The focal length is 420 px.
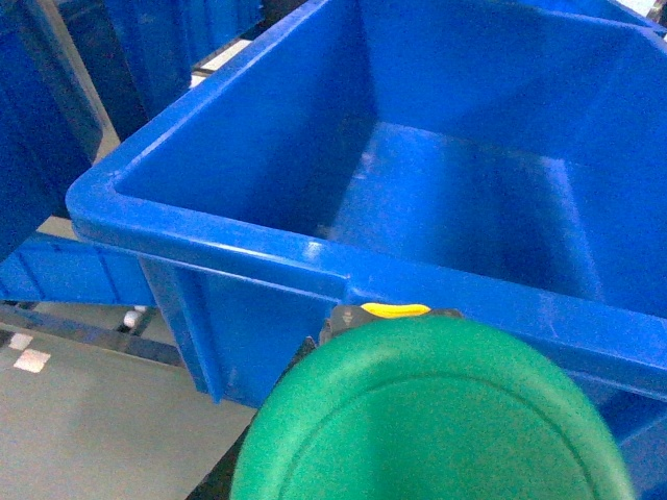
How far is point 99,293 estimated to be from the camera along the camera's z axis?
77.9 centimetres

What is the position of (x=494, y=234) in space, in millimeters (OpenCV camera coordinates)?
(162, -24, 439)

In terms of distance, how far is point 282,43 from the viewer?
30.6 centimetres

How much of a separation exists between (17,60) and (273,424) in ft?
1.245

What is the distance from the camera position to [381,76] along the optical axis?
54.9 cm

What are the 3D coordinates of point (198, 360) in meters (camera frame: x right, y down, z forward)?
(-0.082, 0.060, 0.242)

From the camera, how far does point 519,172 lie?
529 mm

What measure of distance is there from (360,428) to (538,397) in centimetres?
3.1

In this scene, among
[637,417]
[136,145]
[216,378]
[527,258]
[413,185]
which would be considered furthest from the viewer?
[413,185]

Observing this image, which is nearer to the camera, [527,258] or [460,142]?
[527,258]

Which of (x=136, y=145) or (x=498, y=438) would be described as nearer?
(x=498, y=438)

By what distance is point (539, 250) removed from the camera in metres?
0.428

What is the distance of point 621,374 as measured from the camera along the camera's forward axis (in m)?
0.131

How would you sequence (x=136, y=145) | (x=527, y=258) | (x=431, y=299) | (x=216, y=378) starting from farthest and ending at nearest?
(x=527, y=258)
(x=216, y=378)
(x=136, y=145)
(x=431, y=299)

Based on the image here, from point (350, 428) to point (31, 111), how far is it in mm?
394

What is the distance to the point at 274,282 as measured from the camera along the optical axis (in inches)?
5.86

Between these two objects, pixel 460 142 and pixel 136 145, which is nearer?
pixel 136 145

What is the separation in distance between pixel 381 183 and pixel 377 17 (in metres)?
0.207

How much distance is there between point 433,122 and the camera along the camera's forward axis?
0.572 meters

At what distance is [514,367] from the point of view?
0.245 feet

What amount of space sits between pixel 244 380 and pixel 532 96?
49.1cm

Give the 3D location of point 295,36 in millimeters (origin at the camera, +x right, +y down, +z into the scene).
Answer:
(-35, -174, 328)

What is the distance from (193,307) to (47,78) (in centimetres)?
29.1
